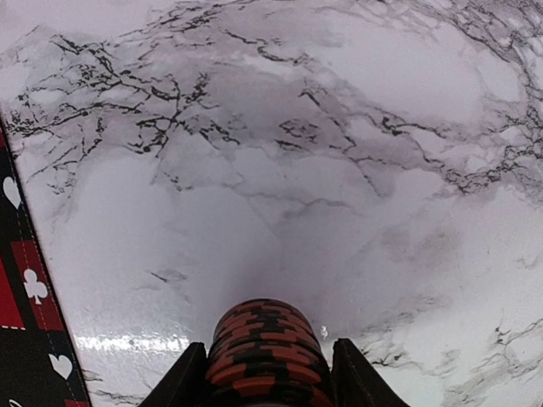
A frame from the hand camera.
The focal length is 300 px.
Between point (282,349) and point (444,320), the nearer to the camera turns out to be point (282,349).
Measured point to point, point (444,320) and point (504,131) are 0.095 meters apart.
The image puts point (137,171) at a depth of 0.104 meters.
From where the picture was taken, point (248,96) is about 0.104 meters away.
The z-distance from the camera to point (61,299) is 0.105 meters.
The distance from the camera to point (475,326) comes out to 0.121 meters.
